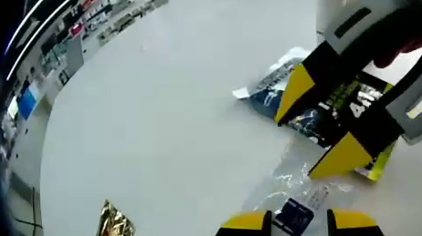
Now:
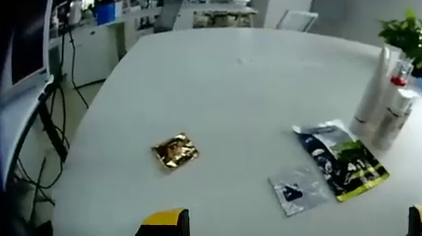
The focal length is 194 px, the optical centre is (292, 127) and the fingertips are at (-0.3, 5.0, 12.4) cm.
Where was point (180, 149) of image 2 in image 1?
[114, 230]
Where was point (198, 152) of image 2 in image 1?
[131, 223]
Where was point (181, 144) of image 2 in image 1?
[112, 221]
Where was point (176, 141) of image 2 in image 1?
[106, 219]
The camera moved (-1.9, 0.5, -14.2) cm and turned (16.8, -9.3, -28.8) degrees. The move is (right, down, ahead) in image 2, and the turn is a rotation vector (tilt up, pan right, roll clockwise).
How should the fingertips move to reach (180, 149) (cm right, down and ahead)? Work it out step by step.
Match in image 1: (114, 230)
Lens distortion: too large to triangulate
Depth ~ 25.5 cm
Right of the camera ~ -16.9 cm
Down from the camera ~ 3.3 cm
From the fingertips = (right, down, depth) - fingertips = (-16.9, 3.3, 25.5) - (-0.3, 5.0, 12.4) = (-16.6, -1.7, 13.1) cm
Would the fingertips close on that exact spot? no
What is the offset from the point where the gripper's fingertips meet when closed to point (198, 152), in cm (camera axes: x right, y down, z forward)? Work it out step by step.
Match in image 1: (131, 223)
Lens distortion: too large to triangulate
Depth ~ 26.1 cm
Right of the camera ~ -13.9 cm
Down from the camera ~ 3.7 cm
From the fingertips = (right, down, depth) - fingertips = (-13.9, 3.7, 26.1) - (-0.3, 5.0, 12.4) = (-13.6, -1.3, 13.7) cm
Would the fingertips close on that exact spot? no
